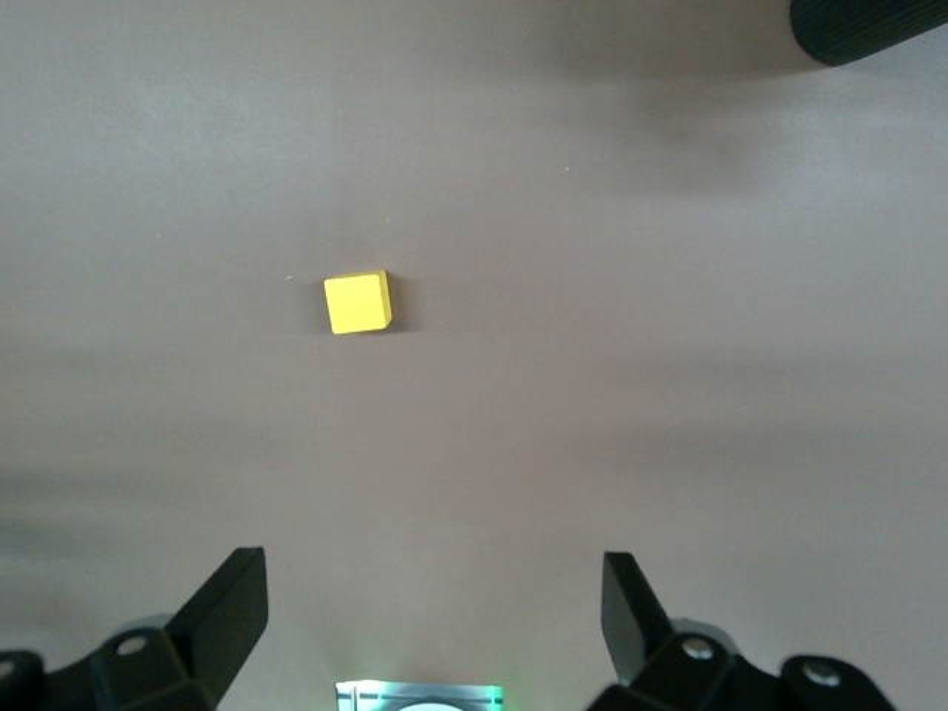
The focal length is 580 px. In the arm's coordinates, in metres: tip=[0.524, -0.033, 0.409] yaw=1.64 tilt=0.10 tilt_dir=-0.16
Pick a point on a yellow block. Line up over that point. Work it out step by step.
Yellow block: pixel (357, 296)
Spot straight below the gripper: (471, 330)
Error right in the picture ≈ -0.101 m
Error up in the picture ≈ 0.038 m
Picture right, in the arm's axes = (cos(yaw), sin(yaw)) = (cos(1.64), sin(1.64)) = (-0.069, 0.998)
Picture up, in the arm's axes = (-sin(yaw), cos(yaw)) = (-0.998, -0.069)
Move = error right × picture right + error up × picture up = -0.101 × (-0.069, 0.998) + 0.038 × (-0.998, -0.069) = (-0.031, -0.103) m
Goal = tip + move = (0.524, -0.033) + (-0.031, -0.103) = (0.493, -0.136) m
Length of the move = √((-0.031)² + (-0.103)²) = 0.108 m
Already lined up (within 0.02 m)? 0.108 ≥ 0.02, so no
